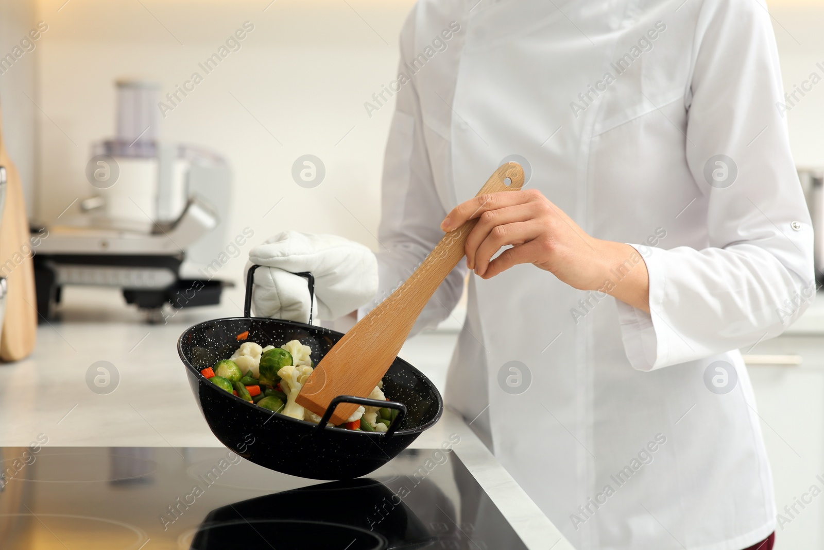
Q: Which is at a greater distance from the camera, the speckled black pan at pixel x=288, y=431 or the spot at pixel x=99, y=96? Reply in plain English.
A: Of the pair the speckled black pan at pixel x=288, y=431 and the spot at pixel x=99, y=96, the one farther out is the spot at pixel x=99, y=96.
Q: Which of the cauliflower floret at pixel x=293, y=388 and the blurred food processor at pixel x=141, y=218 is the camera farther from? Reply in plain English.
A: Between the cauliflower floret at pixel x=293, y=388 and the blurred food processor at pixel x=141, y=218, the object deeper in the scene is the blurred food processor.
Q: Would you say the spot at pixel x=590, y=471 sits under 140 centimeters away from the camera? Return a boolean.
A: true
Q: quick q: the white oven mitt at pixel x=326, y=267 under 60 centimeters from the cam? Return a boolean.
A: false
